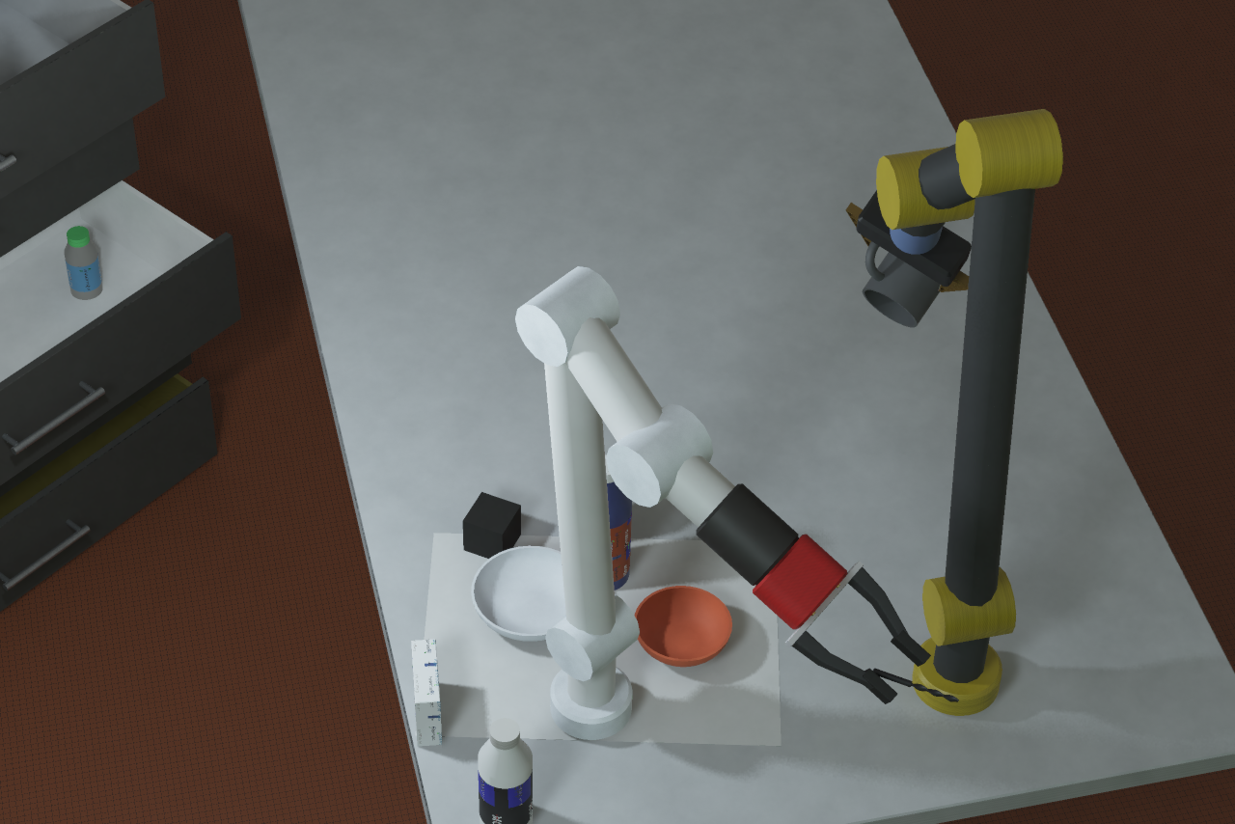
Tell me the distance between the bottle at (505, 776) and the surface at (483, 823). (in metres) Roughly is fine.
0.1 metres
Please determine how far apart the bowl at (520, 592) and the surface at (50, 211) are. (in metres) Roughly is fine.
1.0 metres
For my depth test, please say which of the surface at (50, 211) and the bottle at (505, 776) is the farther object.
the surface at (50, 211)
